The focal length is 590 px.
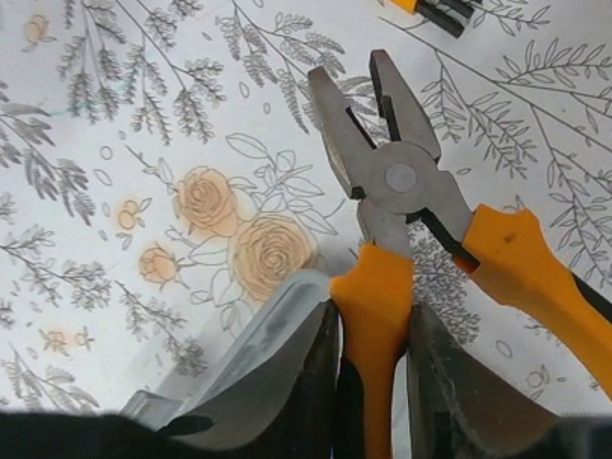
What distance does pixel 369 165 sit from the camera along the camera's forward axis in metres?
0.147

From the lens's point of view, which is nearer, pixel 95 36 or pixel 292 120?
pixel 292 120

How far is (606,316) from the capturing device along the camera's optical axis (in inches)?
5.19

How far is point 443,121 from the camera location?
0.226 m

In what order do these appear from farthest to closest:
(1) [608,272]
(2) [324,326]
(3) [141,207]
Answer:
(3) [141,207], (1) [608,272], (2) [324,326]

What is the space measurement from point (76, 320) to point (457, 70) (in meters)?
0.210

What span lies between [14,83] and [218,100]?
11.0 cm

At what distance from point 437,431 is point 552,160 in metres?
0.153

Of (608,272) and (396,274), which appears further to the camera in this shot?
(608,272)

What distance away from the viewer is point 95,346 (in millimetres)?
293

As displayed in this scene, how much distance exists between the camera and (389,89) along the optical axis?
0.154 metres

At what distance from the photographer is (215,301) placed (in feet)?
0.877

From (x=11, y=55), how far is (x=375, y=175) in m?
0.231

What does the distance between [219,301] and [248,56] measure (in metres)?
0.106

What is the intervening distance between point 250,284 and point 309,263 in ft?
0.095

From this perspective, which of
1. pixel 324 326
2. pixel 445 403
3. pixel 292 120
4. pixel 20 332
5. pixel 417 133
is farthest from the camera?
pixel 20 332

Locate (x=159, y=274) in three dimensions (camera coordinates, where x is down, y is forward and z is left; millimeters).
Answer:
(20, 277, 66)

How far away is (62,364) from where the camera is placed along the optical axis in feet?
0.985

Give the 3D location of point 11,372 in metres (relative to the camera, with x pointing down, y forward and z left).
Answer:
(0.072, 0.312, 0.147)

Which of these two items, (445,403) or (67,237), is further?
(67,237)

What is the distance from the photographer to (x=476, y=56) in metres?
0.220

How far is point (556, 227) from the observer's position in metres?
0.213

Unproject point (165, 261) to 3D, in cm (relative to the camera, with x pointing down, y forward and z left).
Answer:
(1.5, 27.6, 6.3)
